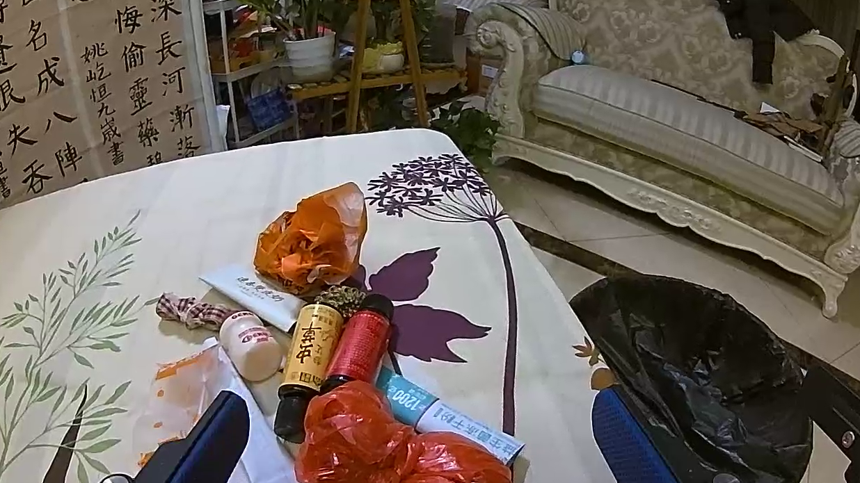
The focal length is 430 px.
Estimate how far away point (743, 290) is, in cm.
119.1
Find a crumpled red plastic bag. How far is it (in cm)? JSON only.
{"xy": [400, 456], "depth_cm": 14.1}
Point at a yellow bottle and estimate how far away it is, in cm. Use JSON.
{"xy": [308, 351], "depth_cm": 19.4}
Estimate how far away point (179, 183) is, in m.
0.38
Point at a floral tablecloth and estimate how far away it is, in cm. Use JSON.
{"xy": [66, 241], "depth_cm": 30.6}
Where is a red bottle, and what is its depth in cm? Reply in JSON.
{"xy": [354, 346], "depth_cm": 19.8}
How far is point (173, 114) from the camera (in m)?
0.88
